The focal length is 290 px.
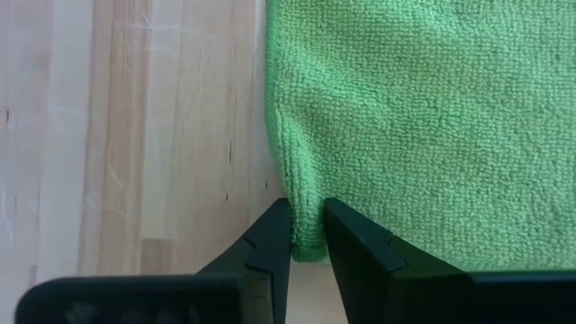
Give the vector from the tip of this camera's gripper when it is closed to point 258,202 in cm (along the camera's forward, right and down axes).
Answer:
(0.1, -2.1, -0.3)

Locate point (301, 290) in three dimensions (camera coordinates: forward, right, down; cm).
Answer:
(10.7, 0.5, 4.8)

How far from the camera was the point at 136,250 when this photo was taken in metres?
0.113

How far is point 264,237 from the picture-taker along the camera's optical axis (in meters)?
0.073

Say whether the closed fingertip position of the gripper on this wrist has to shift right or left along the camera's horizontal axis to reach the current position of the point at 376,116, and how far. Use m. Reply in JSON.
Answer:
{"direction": "right", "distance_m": 0.022}

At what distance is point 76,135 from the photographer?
116mm

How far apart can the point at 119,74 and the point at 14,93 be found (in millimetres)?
45

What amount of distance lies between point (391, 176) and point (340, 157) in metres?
0.020

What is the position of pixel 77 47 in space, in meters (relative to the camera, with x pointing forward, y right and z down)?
(0.117, -0.084, -0.045)

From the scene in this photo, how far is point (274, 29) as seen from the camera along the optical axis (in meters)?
0.111

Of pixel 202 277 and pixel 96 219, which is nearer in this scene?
pixel 202 277

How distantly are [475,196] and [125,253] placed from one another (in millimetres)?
133

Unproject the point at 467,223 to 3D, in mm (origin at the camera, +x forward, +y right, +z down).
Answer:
(104, 65, 23)

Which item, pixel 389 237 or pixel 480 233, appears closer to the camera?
pixel 389 237

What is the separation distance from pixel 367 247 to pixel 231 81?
0.077 meters

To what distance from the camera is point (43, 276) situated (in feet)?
0.378

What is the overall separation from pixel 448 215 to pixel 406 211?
15 mm

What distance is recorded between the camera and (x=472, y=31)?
0.349 ft

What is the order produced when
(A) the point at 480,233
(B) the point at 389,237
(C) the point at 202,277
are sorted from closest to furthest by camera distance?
1. (C) the point at 202,277
2. (B) the point at 389,237
3. (A) the point at 480,233

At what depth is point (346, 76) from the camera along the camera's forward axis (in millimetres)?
109

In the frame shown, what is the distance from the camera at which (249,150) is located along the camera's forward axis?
0.362 ft

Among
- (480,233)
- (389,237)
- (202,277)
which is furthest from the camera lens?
(480,233)

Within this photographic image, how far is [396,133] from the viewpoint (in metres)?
0.107

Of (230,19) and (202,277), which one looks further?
(230,19)

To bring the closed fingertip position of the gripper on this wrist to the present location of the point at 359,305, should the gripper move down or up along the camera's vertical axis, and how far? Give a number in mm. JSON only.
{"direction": "down", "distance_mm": 19}

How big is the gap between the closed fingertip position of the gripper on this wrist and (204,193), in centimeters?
4.2
